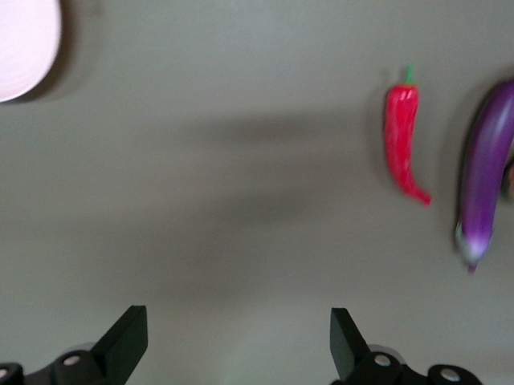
[request] Compute the distance along the gripper's forward axis from the finger tips to the pale pink plate seen at [29, 22]. [mm]
[reply] 170 mm.
[request] Calculate the tool-frame translation, excluding approach, that aligns the gripper with the pale pink plate seen at [29, 22]. [mm]
[reply] Left by 223 mm, up by 225 mm.
[request] Figure out the three-component gripper-frame offset to the red chili pepper seen at [402, 96]. [mm]
[reply] Right by 164 mm, up by 154 mm, forward by 183 mm.
